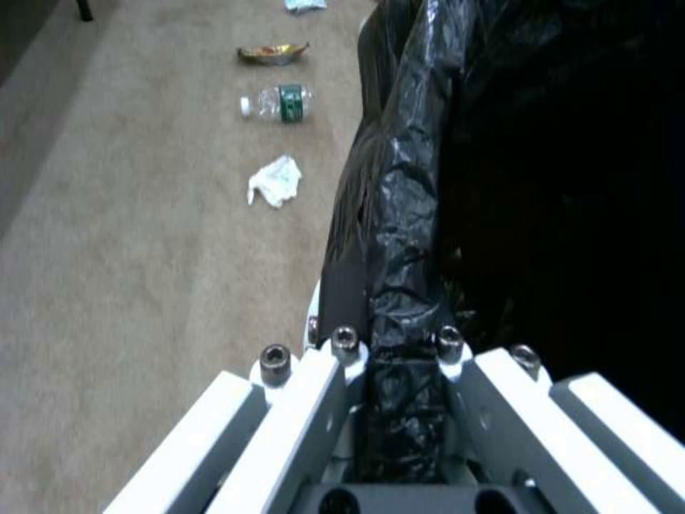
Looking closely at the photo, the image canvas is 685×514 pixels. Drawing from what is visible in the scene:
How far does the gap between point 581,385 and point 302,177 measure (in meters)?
0.727

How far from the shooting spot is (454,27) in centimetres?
12.5

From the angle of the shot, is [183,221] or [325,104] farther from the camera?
[325,104]

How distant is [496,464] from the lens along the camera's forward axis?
78mm

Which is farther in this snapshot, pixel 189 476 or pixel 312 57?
pixel 312 57

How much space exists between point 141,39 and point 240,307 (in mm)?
694

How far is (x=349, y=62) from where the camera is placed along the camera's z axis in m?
1.026

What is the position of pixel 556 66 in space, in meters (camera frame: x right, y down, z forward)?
(0.111, -0.074, 0.178)

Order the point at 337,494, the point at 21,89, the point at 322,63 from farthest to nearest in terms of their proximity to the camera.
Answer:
1. the point at 322,63
2. the point at 21,89
3. the point at 337,494

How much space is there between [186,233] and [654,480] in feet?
2.290

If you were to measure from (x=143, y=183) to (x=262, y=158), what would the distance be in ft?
0.805

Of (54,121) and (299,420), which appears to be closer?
(299,420)

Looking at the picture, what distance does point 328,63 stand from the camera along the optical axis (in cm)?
100.4

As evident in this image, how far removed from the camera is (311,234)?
70.2 centimetres

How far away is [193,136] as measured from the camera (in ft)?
2.565

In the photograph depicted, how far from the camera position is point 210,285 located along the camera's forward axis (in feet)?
2.022

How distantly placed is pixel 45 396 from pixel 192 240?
0.277 m

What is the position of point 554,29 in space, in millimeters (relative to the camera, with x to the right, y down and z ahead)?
(104, -84, 169)

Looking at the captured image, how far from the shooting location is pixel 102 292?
0.577 meters

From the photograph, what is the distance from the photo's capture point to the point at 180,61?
90.1 centimetres

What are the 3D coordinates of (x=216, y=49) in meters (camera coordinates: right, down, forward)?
(-0.351, -0.426, 0.950)

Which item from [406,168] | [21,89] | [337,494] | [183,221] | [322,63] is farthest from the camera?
[322,63]

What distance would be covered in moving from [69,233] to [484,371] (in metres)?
0.754
